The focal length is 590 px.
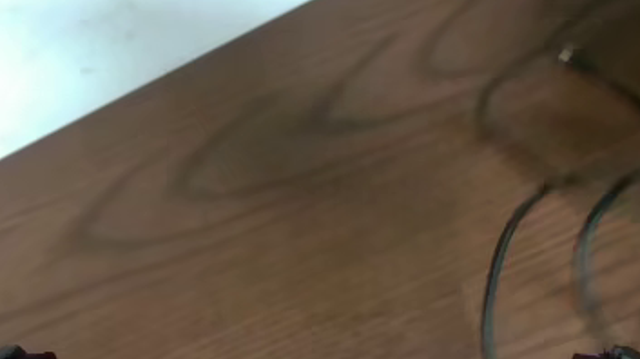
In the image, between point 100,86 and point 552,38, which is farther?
point 100,86

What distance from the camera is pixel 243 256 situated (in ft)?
1.346

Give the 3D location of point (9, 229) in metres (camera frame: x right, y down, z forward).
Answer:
(-0.239, 0.038, 0.451)

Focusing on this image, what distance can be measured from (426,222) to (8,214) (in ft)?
1.054

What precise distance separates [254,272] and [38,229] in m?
0.177

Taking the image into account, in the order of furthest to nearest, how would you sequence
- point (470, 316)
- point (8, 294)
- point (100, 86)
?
point (100, 86), point (8, 294), point (470, 316)

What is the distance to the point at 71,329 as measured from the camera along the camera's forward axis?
1.350ft

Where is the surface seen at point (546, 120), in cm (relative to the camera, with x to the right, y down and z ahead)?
(15.8, -4.1, 41.0)

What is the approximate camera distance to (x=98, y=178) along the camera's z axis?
0.455 m

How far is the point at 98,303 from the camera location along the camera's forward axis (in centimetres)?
41.5

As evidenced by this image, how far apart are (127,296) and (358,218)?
6.72 inches

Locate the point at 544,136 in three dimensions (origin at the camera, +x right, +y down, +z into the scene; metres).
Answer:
(0.155, -0.029, 0.406)

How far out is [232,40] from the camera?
0.483 metres

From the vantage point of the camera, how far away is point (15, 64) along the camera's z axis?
407mm

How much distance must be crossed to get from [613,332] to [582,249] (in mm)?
53

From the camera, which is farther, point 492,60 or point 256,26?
point 256,26

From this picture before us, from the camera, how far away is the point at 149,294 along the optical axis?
0.412m

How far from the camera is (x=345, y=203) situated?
412 mm

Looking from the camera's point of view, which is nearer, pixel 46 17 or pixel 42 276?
pixel 46 17

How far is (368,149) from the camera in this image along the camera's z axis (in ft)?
1.394

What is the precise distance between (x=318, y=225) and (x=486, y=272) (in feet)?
0.380

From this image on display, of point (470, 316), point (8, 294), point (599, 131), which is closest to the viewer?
point (470, 316)
